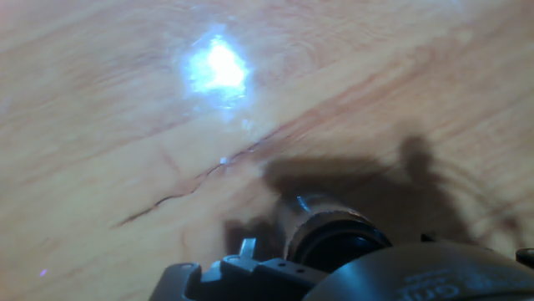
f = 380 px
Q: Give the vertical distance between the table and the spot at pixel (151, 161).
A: approx. 0.0 inches
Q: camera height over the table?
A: approx. 12.5 inches
